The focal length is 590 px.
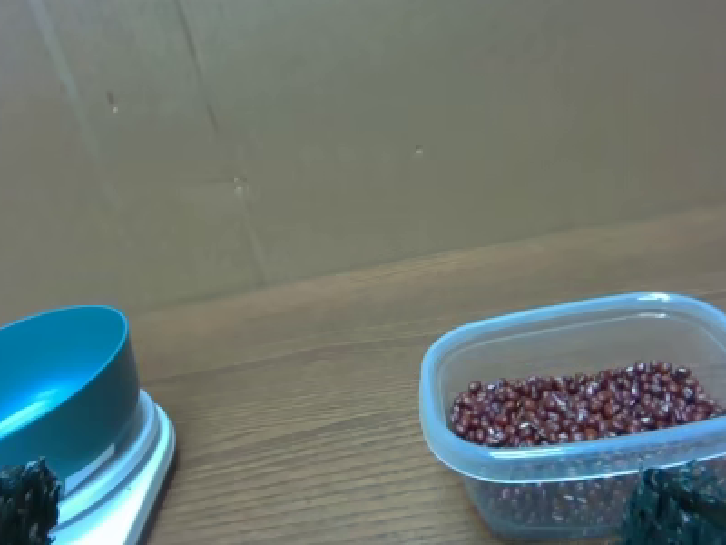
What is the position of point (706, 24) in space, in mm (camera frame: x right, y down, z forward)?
(299, -216, 521)

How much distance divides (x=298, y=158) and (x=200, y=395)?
0.830 ft

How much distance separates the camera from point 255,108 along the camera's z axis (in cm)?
57.7

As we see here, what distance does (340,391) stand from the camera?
0.441m

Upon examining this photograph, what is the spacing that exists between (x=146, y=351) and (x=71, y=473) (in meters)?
0.252

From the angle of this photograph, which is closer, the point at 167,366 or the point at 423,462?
the point at 423,462

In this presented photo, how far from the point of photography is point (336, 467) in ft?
1.211

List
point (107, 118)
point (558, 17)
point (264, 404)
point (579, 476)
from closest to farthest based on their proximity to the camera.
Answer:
point (579, 476) → point (264, 404) → point (558, 17) → point (107, 118)

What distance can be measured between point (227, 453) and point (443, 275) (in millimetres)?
271

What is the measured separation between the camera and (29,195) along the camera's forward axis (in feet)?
2.057

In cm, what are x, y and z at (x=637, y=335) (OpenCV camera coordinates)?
(15.3, 3.5, 33.2)

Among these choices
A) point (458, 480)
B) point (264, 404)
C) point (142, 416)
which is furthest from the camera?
point (264, 404)

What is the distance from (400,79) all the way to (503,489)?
1.336ft

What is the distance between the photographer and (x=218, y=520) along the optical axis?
0.350m

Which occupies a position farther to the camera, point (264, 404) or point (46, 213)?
point (46, 213)

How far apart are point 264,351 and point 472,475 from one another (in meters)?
0.300

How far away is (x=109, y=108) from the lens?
58.5cm

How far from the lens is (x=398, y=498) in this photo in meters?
0.335

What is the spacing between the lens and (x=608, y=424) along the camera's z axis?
292mm

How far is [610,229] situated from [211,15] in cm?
43.2

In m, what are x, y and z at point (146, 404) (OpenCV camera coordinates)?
(-0.152, 0.092, 0.405)

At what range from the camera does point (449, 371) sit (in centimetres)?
32.9

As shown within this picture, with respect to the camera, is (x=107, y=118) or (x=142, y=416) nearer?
(x=142, y=416)
